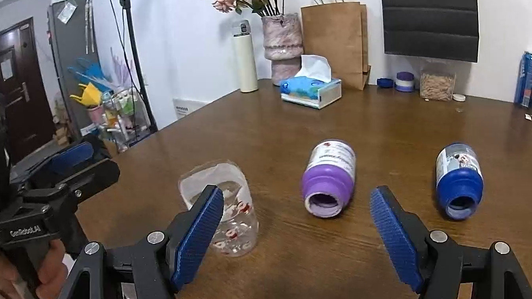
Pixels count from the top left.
**Question:** Reading the picture like a line of English text, which of the purple bottle at (330, 178) or the blue bottle at (459, 180) would you reach first?
**Answer:** The purple bottle.

**Question:** From the camera's view, is the claim 'the blue bottle at (459, 180) is not left of the purple bottle at (330, 178)' mistaken?
**Answer:** No.

